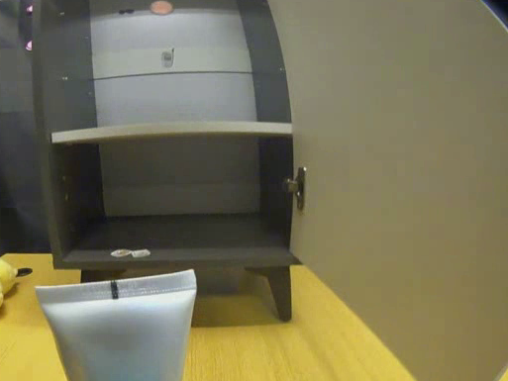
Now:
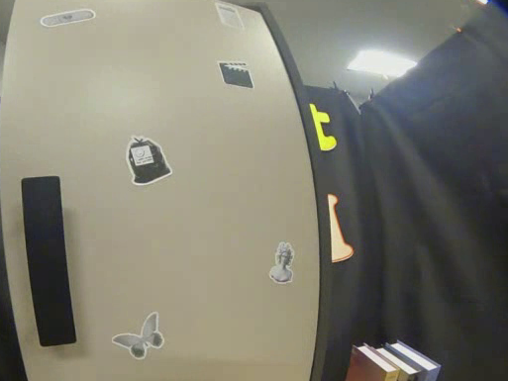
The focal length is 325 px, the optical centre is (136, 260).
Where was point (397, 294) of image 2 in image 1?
hidden
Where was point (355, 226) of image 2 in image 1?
hidden
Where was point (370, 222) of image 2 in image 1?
hidden
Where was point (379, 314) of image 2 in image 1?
hidden
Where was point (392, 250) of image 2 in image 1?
hidden
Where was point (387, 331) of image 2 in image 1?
hidden
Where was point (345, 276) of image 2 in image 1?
hidden
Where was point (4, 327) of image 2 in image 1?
out of view
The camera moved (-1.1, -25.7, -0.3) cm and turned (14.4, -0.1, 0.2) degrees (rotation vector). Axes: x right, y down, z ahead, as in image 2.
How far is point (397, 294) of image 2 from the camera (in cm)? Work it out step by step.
Same point in image 1: hidden, so can't triangulate
Depth by eye ~ 90.4 cm
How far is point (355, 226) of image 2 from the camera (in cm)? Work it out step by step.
Same point in image 1: hidden, so can't triangulate
Depth by eye ~ 104.0 cm
